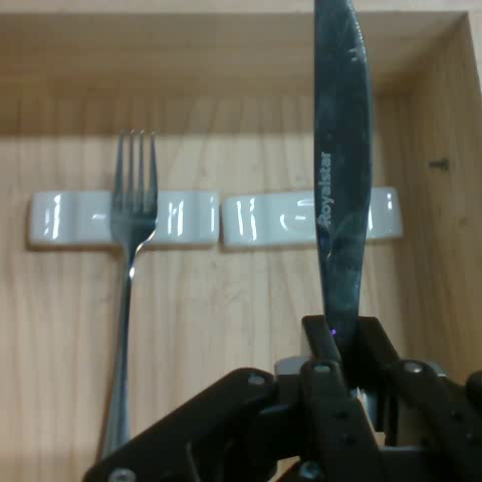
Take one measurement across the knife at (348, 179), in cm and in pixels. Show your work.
Physical size ≈ 1.6 cm
Edge pixels: (314, 179), (371, 179)
Size in the image = 371 - 314 = 57 px
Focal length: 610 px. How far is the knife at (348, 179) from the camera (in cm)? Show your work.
Depth = focal length × physical size / size in the image = 610 × 1.6 / 57 = 17.1 cm
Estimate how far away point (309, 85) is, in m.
0.403
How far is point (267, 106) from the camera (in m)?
0.410
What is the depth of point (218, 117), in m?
0.406
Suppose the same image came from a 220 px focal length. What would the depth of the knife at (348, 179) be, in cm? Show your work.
Depth = focal length × physical size / size in the image = 220 × 1.6 / 57 = 6.2 cm
